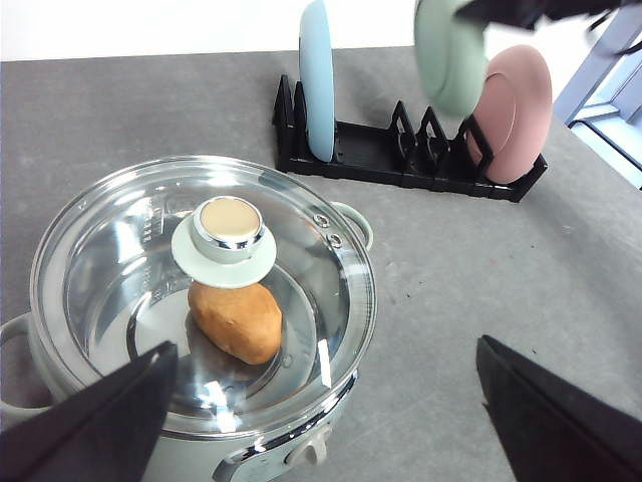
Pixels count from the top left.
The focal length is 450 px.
> Check which of the surface at (201,198) and the surface at (65,371) is farther from the camera.
A: the surface at (201,198)
B: the surface at (65,371)
A
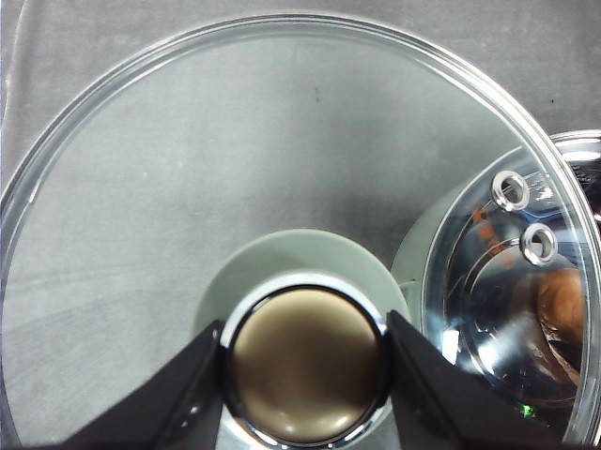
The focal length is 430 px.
> Check which of the surface at (126,182) and the surface at (452,354) is farther from the camera.
A: the surface at (452,354)
B: the surface at (126,182)
B
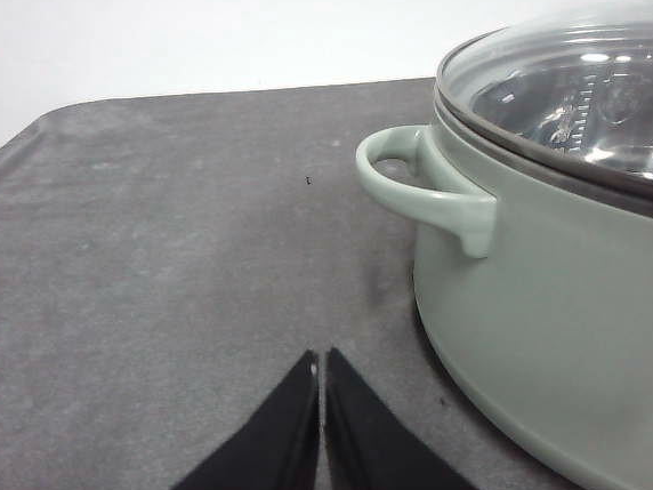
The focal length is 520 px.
> Check which of the surface at (164,83) and the surface at (271,419) is farther from the camera.
A: the surface at (164,83)
B: the surface at (271,419)
A
